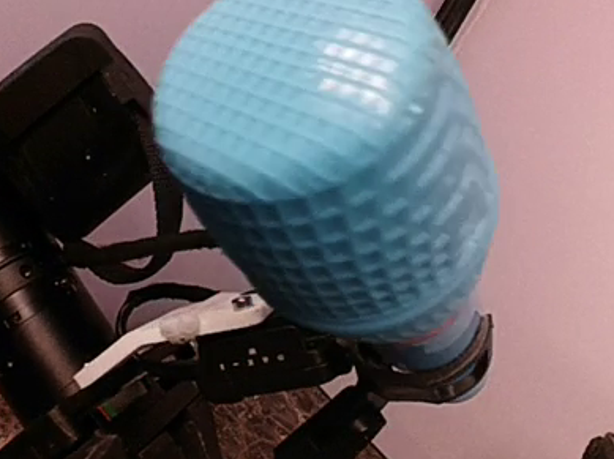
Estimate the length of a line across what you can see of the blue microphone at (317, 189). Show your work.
Real size ~ 3.5 cm
Edge pixels: (221, 245), (471, 102)
Size in pixels = sqrt((471 - 221)**2 + (245 - 102)**2) = 288 px
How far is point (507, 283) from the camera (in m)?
0.66
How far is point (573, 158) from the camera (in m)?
0.64
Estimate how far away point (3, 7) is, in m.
0.38
